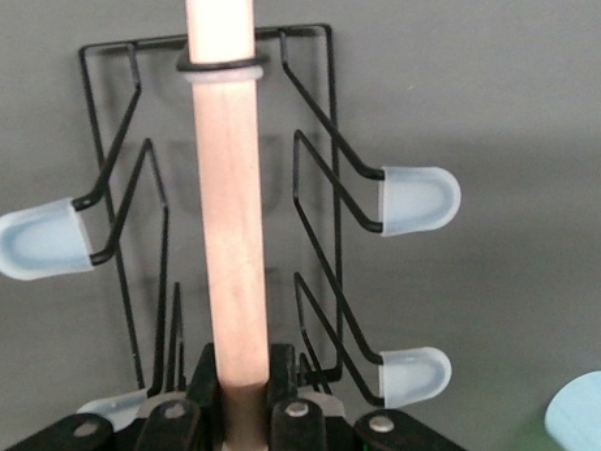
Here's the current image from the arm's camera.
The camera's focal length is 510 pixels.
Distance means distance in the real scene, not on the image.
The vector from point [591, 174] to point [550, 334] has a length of 5.1in.
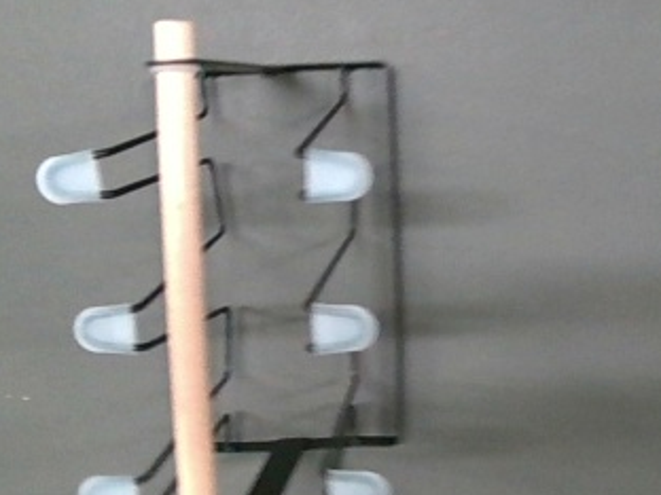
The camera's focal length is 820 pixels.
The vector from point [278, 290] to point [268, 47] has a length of 5.6in.
